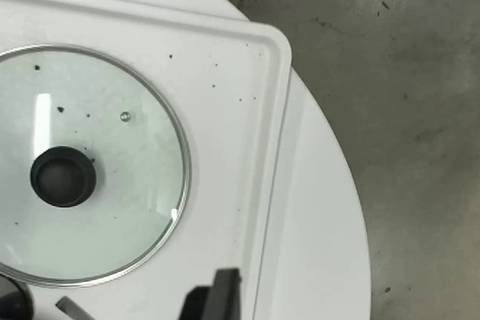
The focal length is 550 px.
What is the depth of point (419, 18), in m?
1.246
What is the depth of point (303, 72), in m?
1.214
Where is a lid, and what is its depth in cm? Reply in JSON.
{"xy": [58, 159], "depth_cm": 48.5}
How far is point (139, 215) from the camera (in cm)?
57.7
